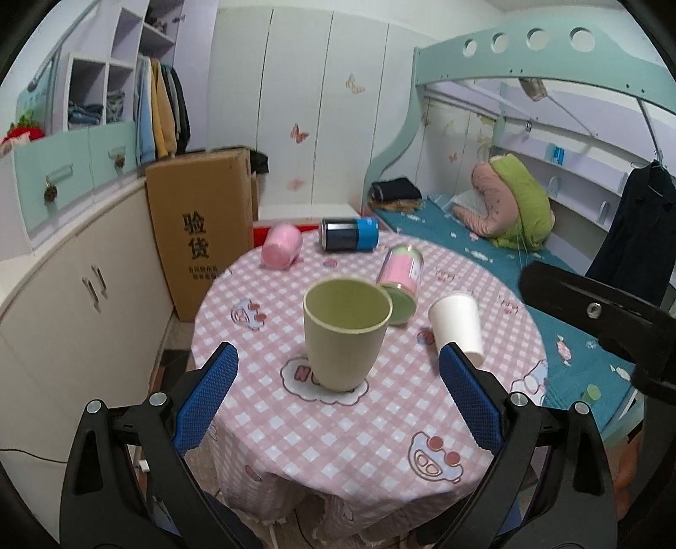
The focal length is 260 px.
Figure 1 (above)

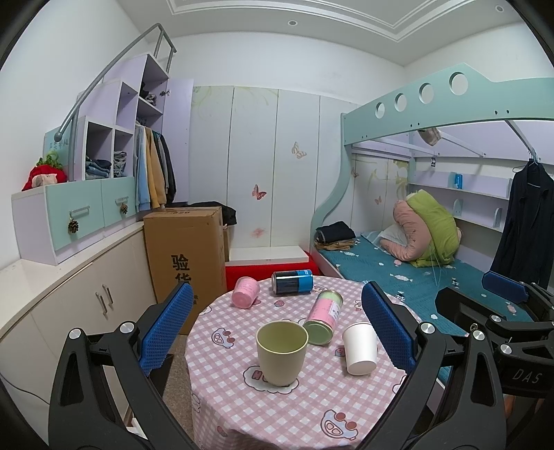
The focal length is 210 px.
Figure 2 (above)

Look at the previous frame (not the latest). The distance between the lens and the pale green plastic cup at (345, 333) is 195 mm.
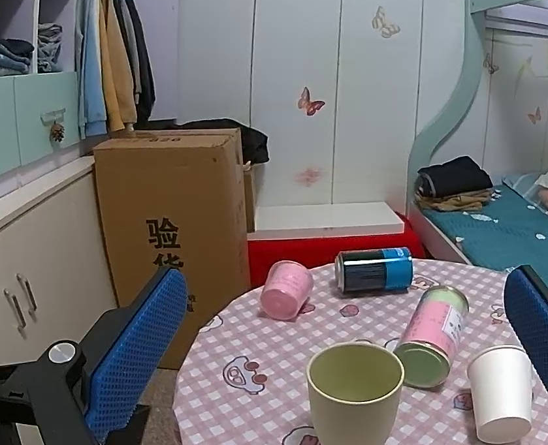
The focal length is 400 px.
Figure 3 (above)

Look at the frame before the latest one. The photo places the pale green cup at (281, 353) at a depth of 250 mm.
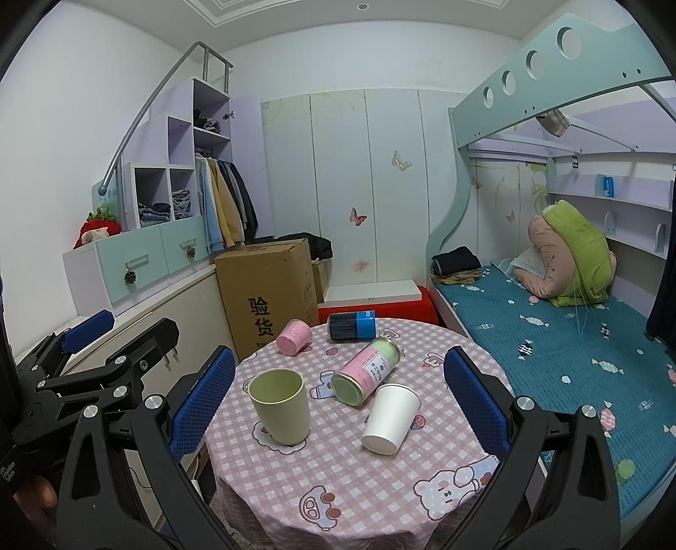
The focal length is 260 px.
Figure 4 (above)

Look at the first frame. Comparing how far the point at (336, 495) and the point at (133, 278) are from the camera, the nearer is the point at (336, 495).
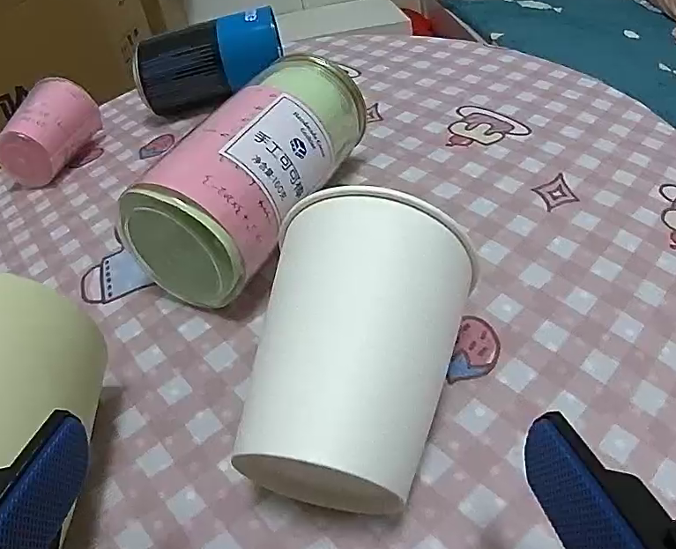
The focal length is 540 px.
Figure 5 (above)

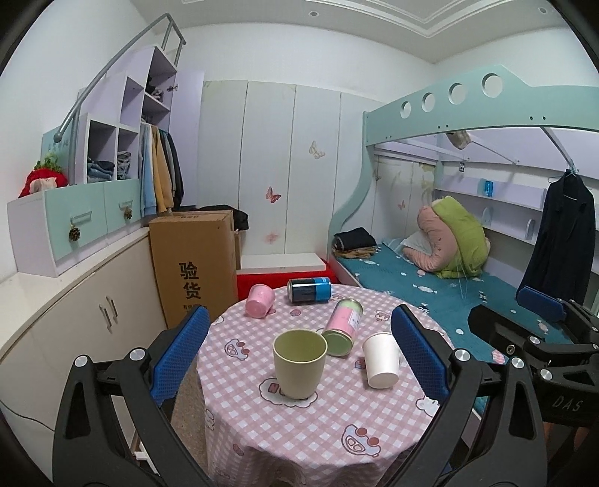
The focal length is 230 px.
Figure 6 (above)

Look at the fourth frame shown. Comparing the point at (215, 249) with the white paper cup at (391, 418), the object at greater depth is the point at (215, 249).
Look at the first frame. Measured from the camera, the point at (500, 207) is 1318 mm away.
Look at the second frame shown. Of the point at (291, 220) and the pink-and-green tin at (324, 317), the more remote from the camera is the point at (291, 220).
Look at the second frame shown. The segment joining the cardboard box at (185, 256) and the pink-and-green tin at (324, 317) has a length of 943 mm.
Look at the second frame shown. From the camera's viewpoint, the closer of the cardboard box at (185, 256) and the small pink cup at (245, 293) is the small pink cup.
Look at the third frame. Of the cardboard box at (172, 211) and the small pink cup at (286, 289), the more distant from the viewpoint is the cardboard box.
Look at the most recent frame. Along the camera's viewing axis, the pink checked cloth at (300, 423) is 260 mm out.
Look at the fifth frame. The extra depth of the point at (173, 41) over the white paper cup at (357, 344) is 216 mm.
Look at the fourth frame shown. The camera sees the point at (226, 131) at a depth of 1600 mm.
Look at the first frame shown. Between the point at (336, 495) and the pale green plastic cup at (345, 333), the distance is 148 mm.
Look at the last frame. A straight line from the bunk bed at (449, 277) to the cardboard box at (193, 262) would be 1678 mm long.
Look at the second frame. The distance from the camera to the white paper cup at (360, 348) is 304 mm.
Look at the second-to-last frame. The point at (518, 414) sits 184 mm from the camera.
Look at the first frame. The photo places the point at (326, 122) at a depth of 1515 mm.
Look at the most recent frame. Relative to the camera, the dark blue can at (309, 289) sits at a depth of 593 mm.
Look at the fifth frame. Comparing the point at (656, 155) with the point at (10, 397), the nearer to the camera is the point at (10, 397).
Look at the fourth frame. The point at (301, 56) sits 1482 mm from the camera.
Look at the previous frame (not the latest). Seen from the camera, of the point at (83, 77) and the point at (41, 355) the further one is the point at (83, 77).
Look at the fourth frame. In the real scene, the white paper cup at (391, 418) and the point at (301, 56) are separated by 2248 mm, point to point.
